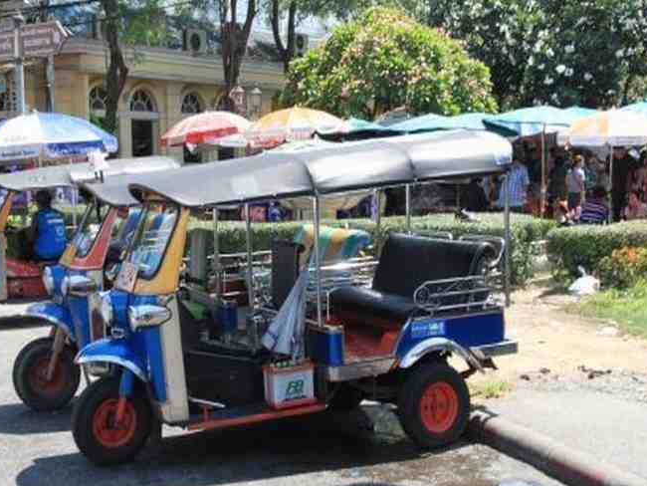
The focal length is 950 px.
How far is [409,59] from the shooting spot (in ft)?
66.0

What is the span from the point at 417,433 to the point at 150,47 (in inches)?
937

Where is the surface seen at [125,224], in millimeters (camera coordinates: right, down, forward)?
(-1663, -155, 7935)

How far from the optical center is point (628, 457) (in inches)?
224

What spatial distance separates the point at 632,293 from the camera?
10.8 metres

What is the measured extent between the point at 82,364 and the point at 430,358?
2.30 meters

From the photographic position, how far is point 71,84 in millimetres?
26359

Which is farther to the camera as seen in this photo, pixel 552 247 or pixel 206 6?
pixel 206 6

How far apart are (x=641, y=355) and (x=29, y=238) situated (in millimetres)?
7291

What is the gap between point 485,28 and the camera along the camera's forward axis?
29.1 meters

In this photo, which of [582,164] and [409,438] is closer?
[409,438]

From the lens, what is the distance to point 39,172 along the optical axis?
35.5ft

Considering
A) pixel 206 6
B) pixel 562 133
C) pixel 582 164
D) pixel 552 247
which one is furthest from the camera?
pixel 206 6

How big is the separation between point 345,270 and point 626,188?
1322 cm

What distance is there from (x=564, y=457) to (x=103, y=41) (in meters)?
23.2

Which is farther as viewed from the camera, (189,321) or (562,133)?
(562,133)

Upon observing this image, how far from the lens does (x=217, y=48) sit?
31.7 m

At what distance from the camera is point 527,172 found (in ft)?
64.3

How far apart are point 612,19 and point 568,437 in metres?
23.9

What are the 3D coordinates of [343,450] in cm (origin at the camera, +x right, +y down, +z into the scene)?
(14, 139, 634)

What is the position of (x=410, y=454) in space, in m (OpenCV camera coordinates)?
(0.57, 1.39, 6.21)

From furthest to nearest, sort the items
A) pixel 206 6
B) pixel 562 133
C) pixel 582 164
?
pixel 206 6 > pixel 582 164 > pixel 562 133

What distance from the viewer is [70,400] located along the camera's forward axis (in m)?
7.44
